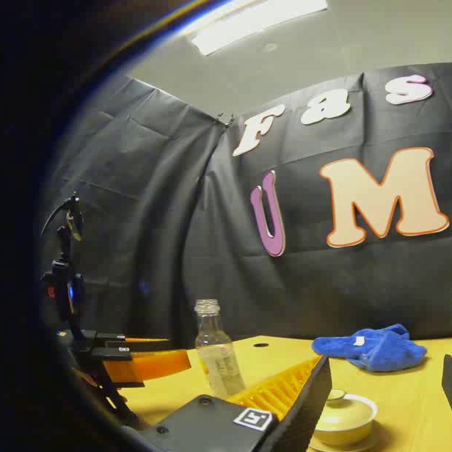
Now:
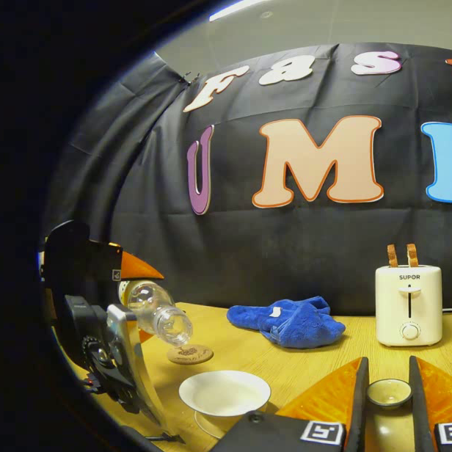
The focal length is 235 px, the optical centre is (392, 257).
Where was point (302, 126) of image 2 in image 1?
[360, 165]
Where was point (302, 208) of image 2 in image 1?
[375, 244]
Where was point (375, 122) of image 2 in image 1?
[427, 152]
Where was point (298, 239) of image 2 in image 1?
[375, 272]
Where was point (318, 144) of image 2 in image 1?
[378, 181]
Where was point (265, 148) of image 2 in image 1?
[330, 190]
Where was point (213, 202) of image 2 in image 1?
[288, 244]
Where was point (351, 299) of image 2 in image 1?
[429, 324]
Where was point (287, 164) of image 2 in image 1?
[354, 204]
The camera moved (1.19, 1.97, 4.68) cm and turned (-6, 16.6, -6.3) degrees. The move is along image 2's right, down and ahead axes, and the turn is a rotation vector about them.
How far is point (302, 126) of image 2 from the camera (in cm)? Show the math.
Match in image 1: (360, 165)
Lens distortion: too large to triangulate
Depth by eye ~ 60.9 cm
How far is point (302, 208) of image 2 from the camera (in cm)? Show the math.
Match in image 1: (375, 244)
Lens distortion: too large to triangulate
Depth by eye ~ 64.1 cm
